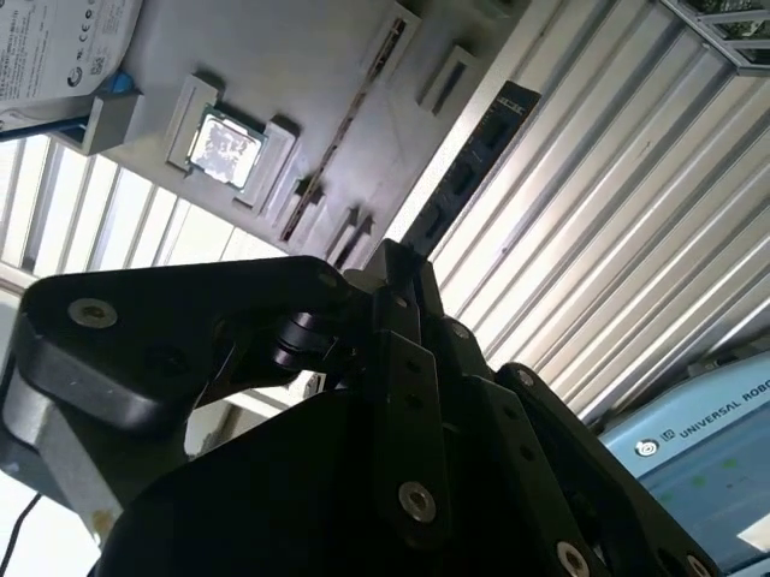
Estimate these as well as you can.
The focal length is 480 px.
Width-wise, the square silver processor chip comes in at 35 mm.
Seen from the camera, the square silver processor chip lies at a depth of 268 mm.
